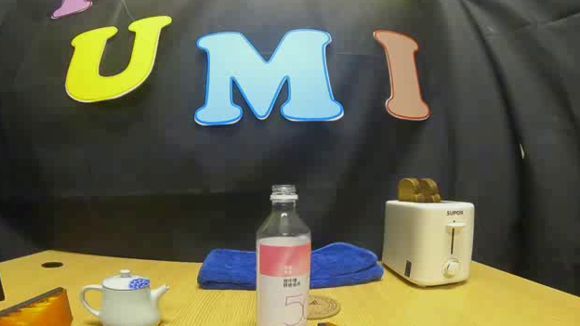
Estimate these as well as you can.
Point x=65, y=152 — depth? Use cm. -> roughly 59.6 cm
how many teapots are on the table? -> just one
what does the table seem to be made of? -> light wood
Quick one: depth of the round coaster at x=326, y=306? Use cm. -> roughly 37.4 cm
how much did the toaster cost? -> i can't tell the toaster's price from a photo.
